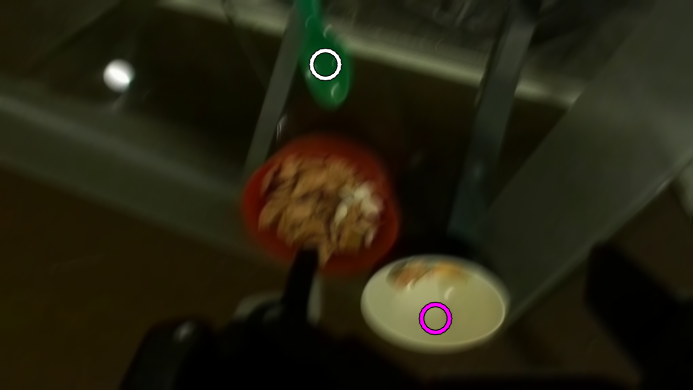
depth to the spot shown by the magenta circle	0.433 m.
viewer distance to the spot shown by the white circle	0.332 m.
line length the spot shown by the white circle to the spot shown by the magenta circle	0.238 m.
